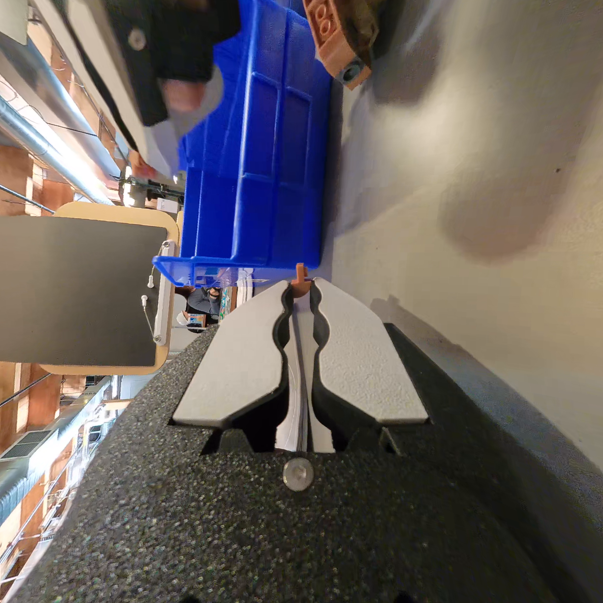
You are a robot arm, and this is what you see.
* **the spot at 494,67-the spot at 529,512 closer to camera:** The spot at 529,512
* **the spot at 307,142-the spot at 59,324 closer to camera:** The spot at 307,142
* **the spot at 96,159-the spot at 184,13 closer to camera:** The spot at 184,13
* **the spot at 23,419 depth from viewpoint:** 398.8 cm
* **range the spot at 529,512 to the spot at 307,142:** 23.7 cm
